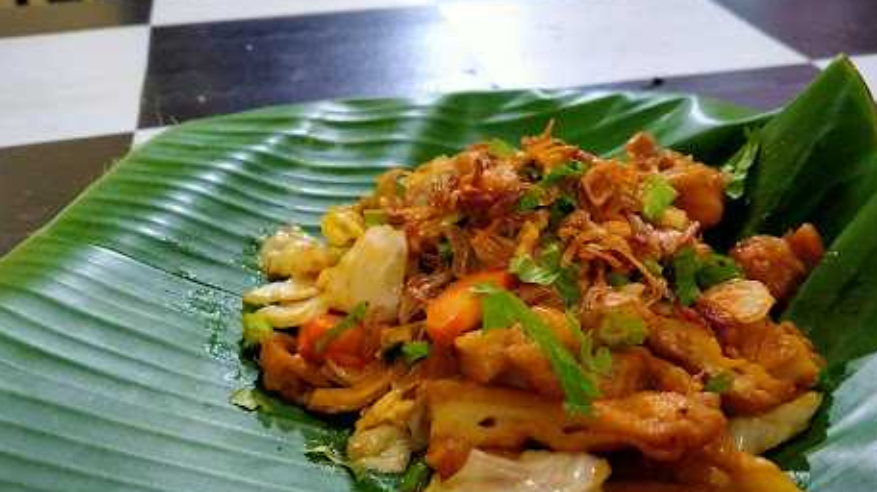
[request] What distance is there between the sliced carrot near (460,306) and the chopped green herb near (545,341) in cm? Roughly is fine.
[reply] Roughly 4 centimeters in a straight line.
[request] Can you tell how far the chopped green herb near (545,341) is from the camera in cm? Roughly is fine.
[reply] I'd estimate 36 centimeters.
[request] How far away from the viewer does the food on banana leaf sit in cm? Roughly is fine.
[reply] Looks like 36 centimeters.
[request] Tell me the distance from the viewpoint to the sliced carrot near (460,306). (Unit: cm) Roughly is fine.
[reply] Depth: 39 centimeters.
[request] Does pixel (714,454) appear deeper in the image than pixel (616,183)?
[reply] No
[request] Give me the range from the camera to pixel (489,387). (Unit: cm) Roughly is fine.
[reply] 37 centimeters.
